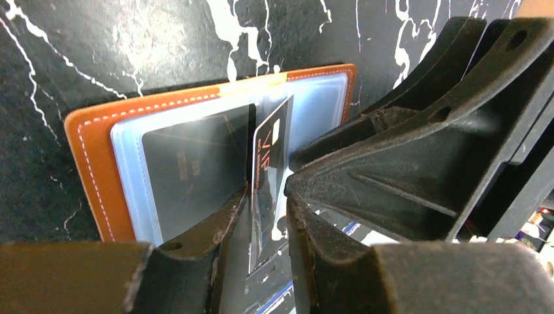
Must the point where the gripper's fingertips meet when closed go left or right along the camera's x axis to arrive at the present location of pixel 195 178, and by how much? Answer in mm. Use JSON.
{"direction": "left", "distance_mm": 34}

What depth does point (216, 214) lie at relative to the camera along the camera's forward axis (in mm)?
105

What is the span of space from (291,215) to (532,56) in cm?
9.8

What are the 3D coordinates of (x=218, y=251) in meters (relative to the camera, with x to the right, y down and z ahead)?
(-0.013, 0.023, 0.070)

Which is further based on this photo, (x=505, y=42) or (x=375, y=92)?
(x=375, y=92)

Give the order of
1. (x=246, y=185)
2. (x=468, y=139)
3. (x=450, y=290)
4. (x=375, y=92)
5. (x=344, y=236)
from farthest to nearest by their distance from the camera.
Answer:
(x=375, y=92) > (x=246, y=185) > (x=468, y=139) > (x=344, y=236) > (x=450, y=290)

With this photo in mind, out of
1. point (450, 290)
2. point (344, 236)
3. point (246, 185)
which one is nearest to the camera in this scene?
point (450, 290)

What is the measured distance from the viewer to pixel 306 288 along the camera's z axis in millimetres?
64

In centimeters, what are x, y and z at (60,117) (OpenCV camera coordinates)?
(-7.0, -1.4, 9.3)

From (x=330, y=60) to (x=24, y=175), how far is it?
0.504ft

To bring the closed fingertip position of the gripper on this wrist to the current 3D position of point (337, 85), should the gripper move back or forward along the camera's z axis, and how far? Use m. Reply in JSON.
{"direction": "forward", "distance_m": 0.029}

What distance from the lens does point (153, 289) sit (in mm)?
37

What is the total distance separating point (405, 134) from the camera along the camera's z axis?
118 millimetres

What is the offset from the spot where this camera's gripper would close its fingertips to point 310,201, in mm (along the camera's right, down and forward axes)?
(22, 4, -3)

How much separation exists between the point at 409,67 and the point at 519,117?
0.156 m

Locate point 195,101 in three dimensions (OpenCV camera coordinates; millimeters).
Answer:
(-32, -24, 117)

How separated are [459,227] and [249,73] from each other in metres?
0.116

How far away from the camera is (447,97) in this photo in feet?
0.374

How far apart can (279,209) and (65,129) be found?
5.17 inches

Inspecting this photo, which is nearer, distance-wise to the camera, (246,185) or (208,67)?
(208,67)

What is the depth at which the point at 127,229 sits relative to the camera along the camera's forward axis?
11.9 centimetres

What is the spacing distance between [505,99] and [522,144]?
0.68 inches

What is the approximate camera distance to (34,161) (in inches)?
3.68

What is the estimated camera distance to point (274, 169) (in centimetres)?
16.2

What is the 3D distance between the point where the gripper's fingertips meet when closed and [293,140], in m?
0.040

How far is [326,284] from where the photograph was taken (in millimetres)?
51

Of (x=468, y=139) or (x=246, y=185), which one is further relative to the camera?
(x=246, y=185)
